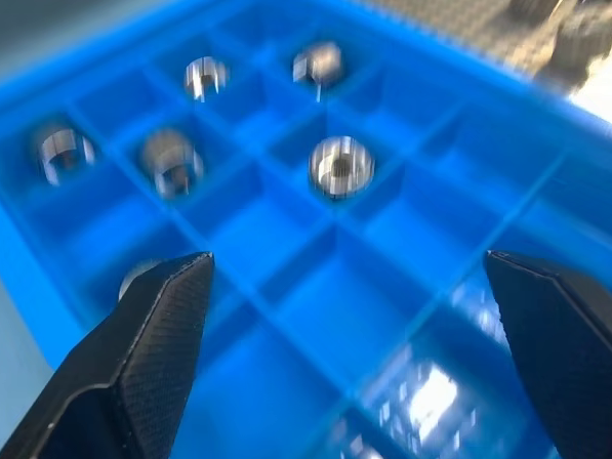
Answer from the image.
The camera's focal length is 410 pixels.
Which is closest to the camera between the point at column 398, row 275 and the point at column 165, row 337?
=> The point at column 165, row 337.
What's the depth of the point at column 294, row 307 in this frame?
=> Around 19.2 centimeters.
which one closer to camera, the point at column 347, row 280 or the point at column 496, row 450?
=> The point at column 496, row 450.
